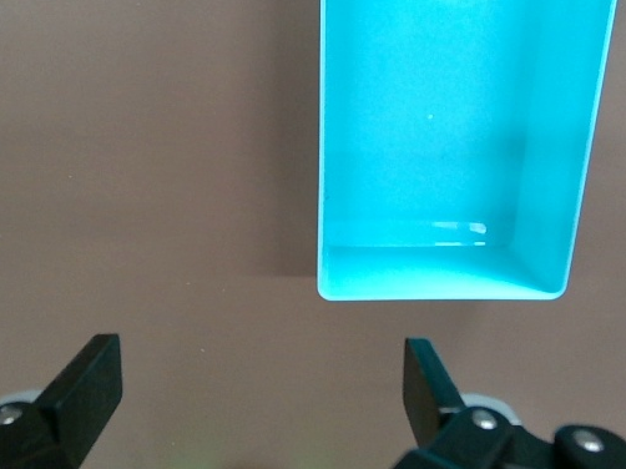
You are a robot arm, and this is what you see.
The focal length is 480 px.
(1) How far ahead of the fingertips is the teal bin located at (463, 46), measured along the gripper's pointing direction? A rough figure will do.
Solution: 35 cm.
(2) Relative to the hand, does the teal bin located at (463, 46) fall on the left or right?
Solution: Right.
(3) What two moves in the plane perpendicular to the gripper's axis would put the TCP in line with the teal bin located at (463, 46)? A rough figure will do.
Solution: 19 cm right, 15 cm up.
